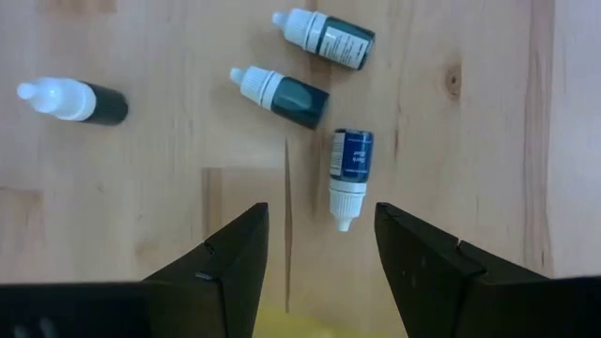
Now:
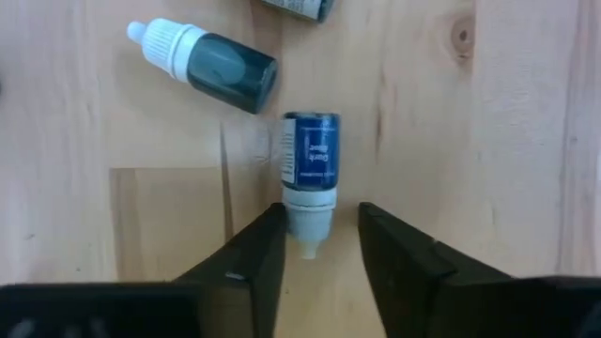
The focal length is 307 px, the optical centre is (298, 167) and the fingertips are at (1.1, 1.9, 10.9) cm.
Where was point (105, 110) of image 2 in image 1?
[203, 126]
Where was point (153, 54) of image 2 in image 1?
[248, 90]
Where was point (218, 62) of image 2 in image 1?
[294, 96]
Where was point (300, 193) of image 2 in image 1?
[343, 183]
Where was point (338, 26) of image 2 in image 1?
[369, 72]
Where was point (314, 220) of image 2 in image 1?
[350, 202]
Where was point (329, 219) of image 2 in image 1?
[360, 203]
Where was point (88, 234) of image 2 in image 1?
[183, 216]
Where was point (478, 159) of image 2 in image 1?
[465, 165]
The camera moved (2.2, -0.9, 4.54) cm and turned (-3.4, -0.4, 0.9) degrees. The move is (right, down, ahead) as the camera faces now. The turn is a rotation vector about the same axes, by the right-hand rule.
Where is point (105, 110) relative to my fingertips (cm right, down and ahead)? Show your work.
In image 1: (203, 126)
Lens distortion: small
Corrected for the turn = (203, 126) rotated by (3.4, 0.4, -0.9) degrees = (204, 109)
Parallax in x = 204 - 105 = 99 px
Pixels from centre = 204 - 298 = -94 px
Depth = (focal length * move right - pixels from centre * move ahead) / parallax = (307 * 2.2 - (-94) * 4.54) / 99 = (675.4 - (-426.76)) / 99 = 1102.16 / 99 = 11.1 cm
Right of the camera = (x - centre x) * depth / focal length = (105 - 298) * 11.1 / 307 = -7.0 cm
Down from the camera = (y - centre y) * depth / focal length = (110 - 167) * 11.1 / 307 = -2.1 cm
Offset = (right, down, depth) - fingertips = (-7.0, -2.1, 11.1) - (1.1, 1.9, 10.9) = (-8.1, -4.0, 0.2) cm
Between the fingers? no
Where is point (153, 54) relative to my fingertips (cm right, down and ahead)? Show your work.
In image 1: (248, 90)
Lens distortion: small
Corrected for the turn = (248, 90) rotated by (3.4, 0.4, -0.9) degrees = (248, 71)
Parallax in x = 248 - 153 = 95 px
Pixels from centre = 248 - 298 = -50 px
Depth = (focal length * move right - pixels from centre * move ahead) / parallax = (307 * 2.2 - (-50) * 4.54) / 95 = (675.4 - (-227)) / 95 = 902.4 / 95 = 9.5 cm
Right of the camera = (x - centre x) * depth / focal length = (153 - 298) * 9.5 / 307 = -4.5 cm
Down from the camera = (y - centre y) * depth / focal length = (54 - 167) * 9.5 / 307 = -3.5 cm
Offset = (right, down, depth) - fingertips = (-4.5, -3.5, 9.5) - (1.1, 1.9, 10.9) = (-5.6, -5.4, -1.4) cm
Between the fingers? no
